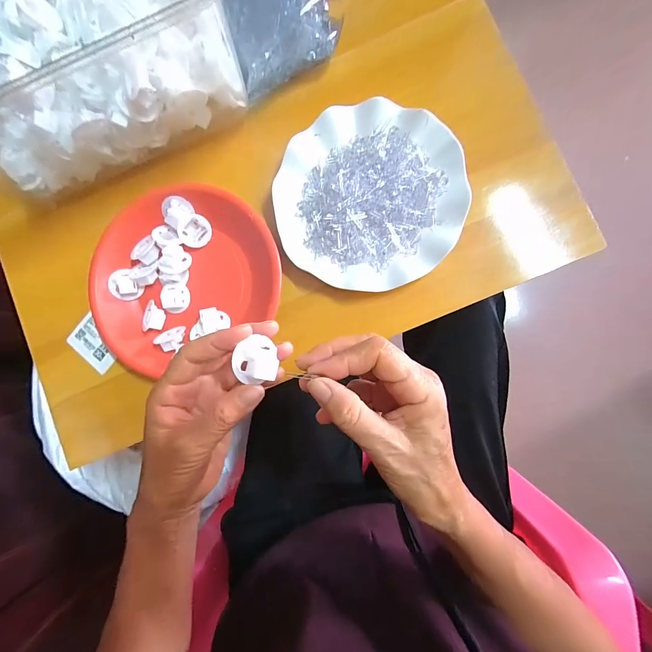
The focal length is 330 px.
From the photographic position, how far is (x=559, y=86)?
1.196 m

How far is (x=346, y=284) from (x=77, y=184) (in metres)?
0.302

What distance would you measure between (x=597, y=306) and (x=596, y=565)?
38.50 inches

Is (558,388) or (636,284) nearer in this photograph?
(636,284)

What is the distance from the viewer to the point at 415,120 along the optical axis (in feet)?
1.040

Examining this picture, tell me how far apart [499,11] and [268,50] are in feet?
5.400

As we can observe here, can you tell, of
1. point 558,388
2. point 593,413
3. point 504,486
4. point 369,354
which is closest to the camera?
point 369,354

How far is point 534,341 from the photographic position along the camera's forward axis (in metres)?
1.271

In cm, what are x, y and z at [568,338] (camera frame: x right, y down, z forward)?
(85.7, 4.3, 115.4)

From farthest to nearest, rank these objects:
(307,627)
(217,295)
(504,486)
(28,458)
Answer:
(28,458) → (504,486) → (217,295) → (307,627)

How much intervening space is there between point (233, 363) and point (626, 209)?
4.223ft

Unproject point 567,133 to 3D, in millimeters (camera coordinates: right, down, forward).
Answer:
(877, -701, 1185)

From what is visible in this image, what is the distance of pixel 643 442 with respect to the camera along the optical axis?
89.8 centimetres

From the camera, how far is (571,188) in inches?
12.73

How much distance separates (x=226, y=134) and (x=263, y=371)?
28.5cm

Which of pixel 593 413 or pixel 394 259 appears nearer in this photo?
pixel 394 259

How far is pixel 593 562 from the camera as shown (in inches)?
12.43

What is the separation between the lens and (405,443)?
191 millimetres

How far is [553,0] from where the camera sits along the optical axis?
46.42 inches

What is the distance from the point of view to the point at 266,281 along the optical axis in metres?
0.326

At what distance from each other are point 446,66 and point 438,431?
1.218ft

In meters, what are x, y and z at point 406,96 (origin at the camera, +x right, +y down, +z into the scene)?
(0.090, -0.257, 0.366)

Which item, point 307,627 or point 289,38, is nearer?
point 307,627
